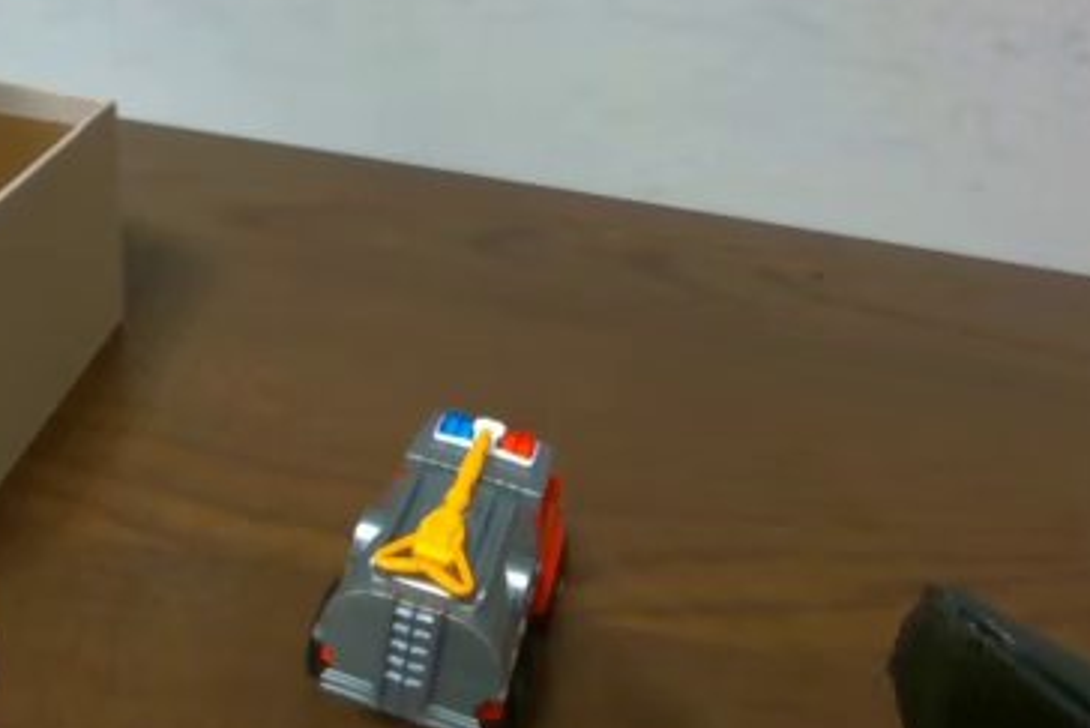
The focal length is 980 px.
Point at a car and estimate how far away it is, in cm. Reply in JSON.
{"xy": [444, 597], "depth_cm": 23.8}
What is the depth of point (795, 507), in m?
0.379
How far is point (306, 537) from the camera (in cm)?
33.5
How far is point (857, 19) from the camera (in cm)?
53.4
